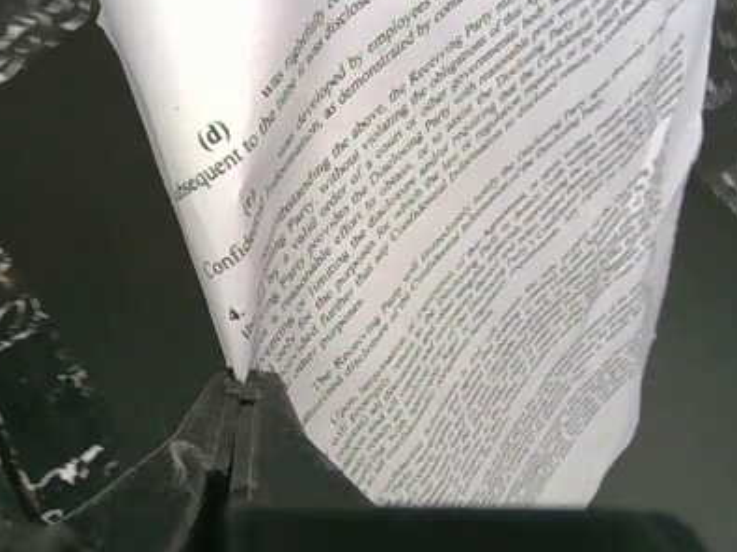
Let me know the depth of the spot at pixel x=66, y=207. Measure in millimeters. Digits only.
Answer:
444
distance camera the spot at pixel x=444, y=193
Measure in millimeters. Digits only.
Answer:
151
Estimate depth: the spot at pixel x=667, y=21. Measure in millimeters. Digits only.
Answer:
172
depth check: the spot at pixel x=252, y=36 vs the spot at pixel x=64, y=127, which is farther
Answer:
spot at pixel x=64, y=127
